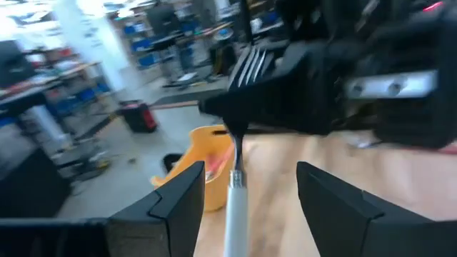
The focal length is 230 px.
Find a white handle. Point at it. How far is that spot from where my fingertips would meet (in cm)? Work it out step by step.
Where the fingertips would meet: pixel (251, 171), depth ≈ 11.0 cm
White handle: pixel (235, 246), depth ≈ 12.9 cm
Forward = object depth - fingertip depth = 12.9 - 11.0 = 1.9 cm
Right of the fingertips ≈ -0.7 cm
Down from the fingertips ≈ 4.6 cm
Straight-line distance = sqrt(forward^2 + right^2 + down^2) = sqrt(1.9^2 + (-0.7)^2 + 4.6^2) = 5.0 cm
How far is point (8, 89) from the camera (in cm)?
239.3
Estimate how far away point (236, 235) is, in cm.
13.2
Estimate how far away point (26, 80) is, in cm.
248.7
